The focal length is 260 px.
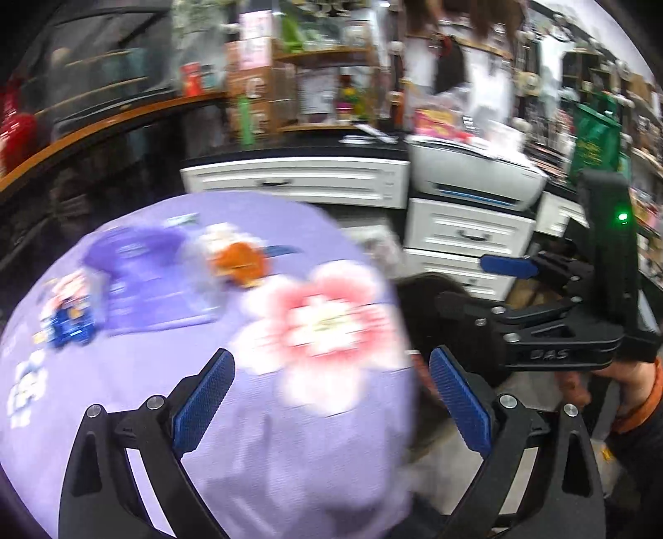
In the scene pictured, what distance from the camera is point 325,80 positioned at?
68.8cm

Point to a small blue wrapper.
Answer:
(70, 327)

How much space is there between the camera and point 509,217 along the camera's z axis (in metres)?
0.637

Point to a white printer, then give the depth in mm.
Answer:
(476,174), 558 mm

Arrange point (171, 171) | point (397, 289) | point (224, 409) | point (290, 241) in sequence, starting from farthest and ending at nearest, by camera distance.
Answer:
point (171, 171) > point (397, 289) > point (290, 241) > point (224, 409)

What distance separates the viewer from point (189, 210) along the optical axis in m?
0.428

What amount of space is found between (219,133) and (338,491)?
4.528ft

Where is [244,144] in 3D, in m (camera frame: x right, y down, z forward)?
(-0.333, -0.505, 0.824)

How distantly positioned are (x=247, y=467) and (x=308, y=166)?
2.377 feet

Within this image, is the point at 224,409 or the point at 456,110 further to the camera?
the point at 456,110

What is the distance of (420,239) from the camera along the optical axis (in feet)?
2.521

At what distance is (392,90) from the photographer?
0.746 metres

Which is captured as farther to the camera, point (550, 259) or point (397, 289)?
point (397, 289)

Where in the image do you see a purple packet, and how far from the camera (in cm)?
(141, 282), 20.0 cm

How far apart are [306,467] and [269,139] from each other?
98.7 cm

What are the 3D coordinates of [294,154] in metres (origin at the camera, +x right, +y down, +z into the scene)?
(-0.113, -0.367, 0.692)

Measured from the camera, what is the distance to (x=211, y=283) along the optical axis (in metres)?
0.219

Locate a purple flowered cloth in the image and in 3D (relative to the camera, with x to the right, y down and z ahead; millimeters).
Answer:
[249, 435], at (-55, 104, 139)

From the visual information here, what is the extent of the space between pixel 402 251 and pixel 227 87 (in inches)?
38.05

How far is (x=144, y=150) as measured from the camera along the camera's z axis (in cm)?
110.8

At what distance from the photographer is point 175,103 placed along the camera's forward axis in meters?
0.633
